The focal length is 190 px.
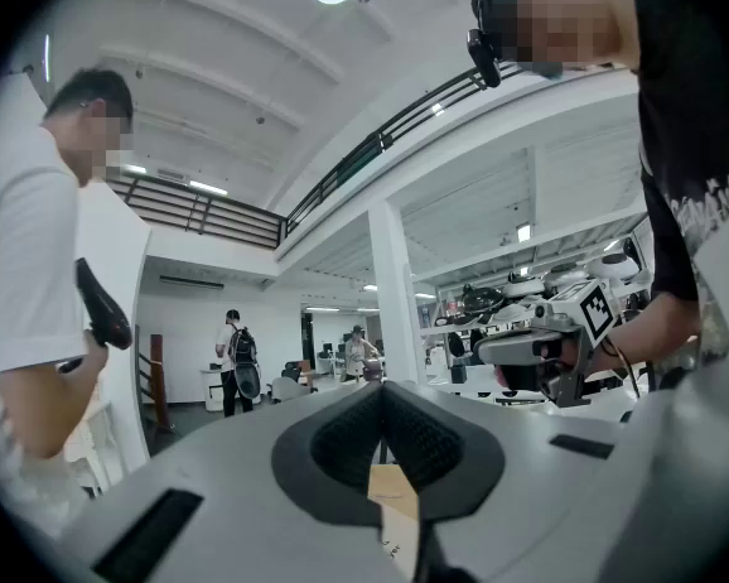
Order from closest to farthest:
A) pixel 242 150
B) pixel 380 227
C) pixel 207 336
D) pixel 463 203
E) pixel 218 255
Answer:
pixel 380 227, pixel 463 203, pixel 218 255, pixel 207 336, pixel 242 150

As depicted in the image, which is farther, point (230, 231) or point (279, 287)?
point (279, 287)

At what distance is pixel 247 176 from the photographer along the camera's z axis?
4.756 metres

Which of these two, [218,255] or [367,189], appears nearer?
[367,189]

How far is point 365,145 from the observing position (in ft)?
7.471

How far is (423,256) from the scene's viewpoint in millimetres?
3452

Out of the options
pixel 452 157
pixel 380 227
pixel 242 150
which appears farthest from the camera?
pixel 242 150

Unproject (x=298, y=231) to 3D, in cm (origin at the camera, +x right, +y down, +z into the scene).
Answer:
(-97.4, -86.8, 266.4)

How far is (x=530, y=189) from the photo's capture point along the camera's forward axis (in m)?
1.581

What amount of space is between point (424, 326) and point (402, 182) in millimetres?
1251

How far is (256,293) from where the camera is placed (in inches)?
160.50

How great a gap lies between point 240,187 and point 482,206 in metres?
6.627

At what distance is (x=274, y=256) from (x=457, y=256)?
3511 mm

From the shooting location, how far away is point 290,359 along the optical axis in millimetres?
4328

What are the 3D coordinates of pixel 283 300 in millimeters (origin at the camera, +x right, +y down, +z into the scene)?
(-1995, 236, 4540)

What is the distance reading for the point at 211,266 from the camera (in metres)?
2.556

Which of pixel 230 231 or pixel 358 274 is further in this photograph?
pixel 358 274

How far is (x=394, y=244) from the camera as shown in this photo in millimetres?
1585

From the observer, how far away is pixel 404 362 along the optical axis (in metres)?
1.379

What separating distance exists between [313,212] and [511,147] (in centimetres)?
228.0

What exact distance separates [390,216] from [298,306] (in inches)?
152.62

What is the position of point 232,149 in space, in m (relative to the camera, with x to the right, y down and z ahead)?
(-3.540, -3.673, 3.815)

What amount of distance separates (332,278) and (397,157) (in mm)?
3164
